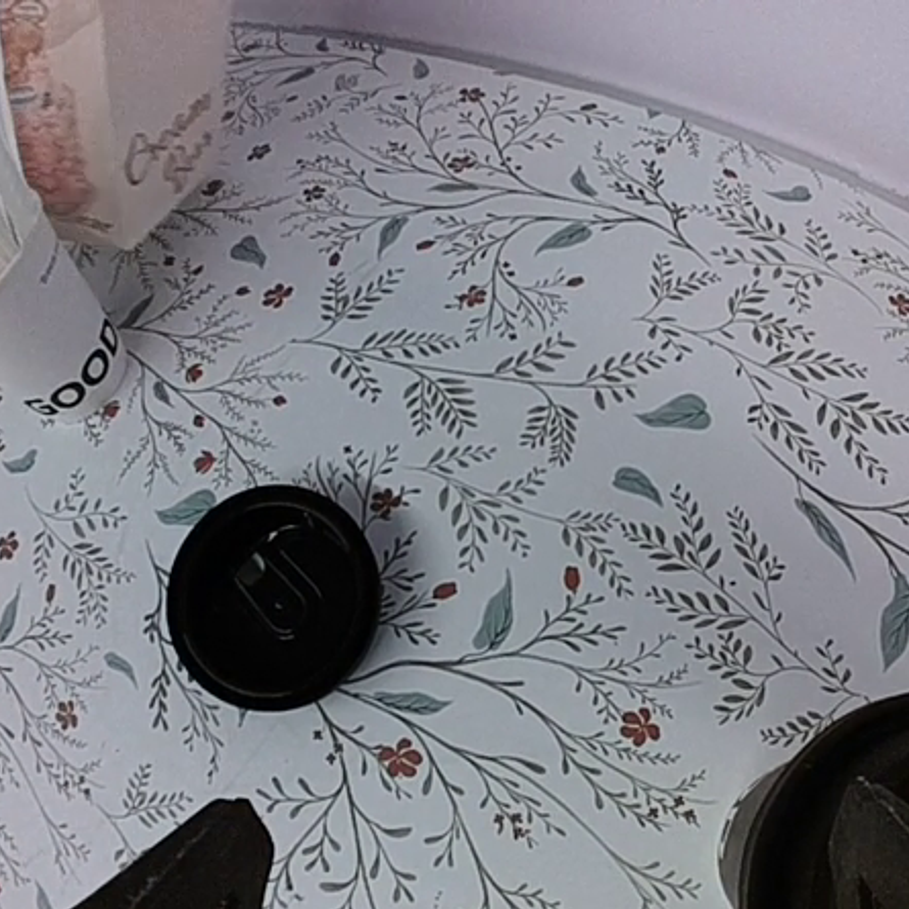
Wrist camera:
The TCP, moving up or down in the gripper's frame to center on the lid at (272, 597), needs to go 68 mm down.
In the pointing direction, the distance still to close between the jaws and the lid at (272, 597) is 161 mm.
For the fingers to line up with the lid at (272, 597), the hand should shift 108 mm to the left.
